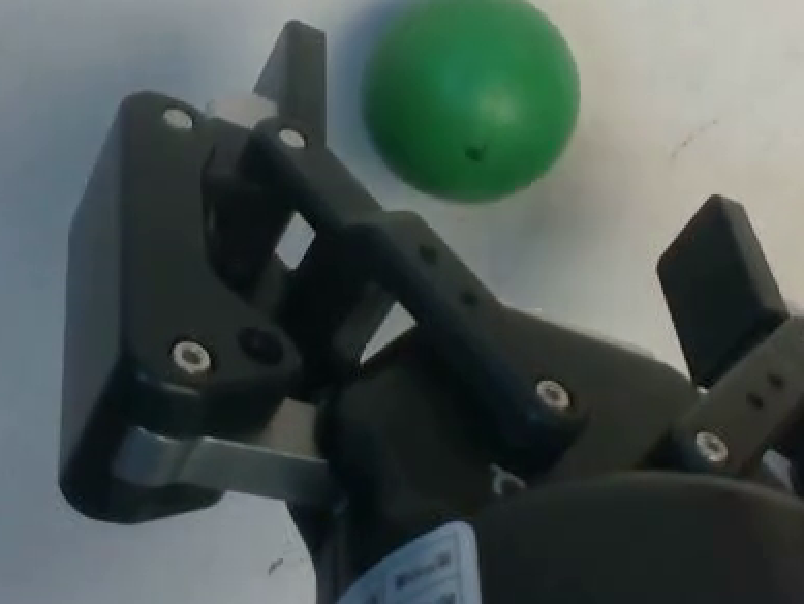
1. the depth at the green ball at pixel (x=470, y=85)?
24.0 cm
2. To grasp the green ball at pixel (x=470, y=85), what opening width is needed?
4.2 cm
